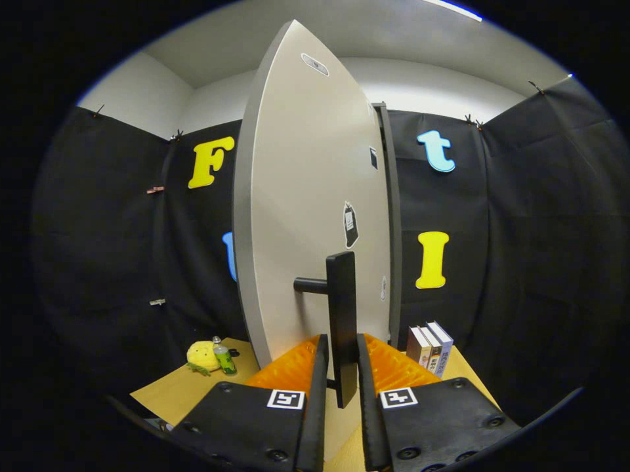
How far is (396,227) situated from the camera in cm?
40.2

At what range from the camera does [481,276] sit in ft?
2.674

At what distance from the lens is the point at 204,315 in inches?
35.03

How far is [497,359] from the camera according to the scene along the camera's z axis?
22.64 inches

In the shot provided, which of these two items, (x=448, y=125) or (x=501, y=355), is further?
(x=448, y=125)

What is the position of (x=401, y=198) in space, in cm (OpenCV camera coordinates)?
(37.9, -19.2, 88.2)

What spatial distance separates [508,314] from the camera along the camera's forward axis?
24.10 inches

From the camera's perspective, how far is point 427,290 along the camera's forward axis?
86.3cm

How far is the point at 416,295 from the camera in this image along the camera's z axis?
0.870 m

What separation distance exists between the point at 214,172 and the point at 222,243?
40.0 centimetres

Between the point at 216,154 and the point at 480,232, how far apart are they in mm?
1383

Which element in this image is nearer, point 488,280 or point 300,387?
point 300,387

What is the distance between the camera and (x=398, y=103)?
90.8 centimetres

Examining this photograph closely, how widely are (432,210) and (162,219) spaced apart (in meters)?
1.341

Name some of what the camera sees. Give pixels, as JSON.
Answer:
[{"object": "grey shoe cabinet door", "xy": [304, 217]}]

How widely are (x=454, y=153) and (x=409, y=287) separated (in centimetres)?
80.4

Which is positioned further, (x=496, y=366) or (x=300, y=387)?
(x=496, y=366)

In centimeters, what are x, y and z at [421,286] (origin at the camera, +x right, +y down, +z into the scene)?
(48.1, 26.5, 86.7)
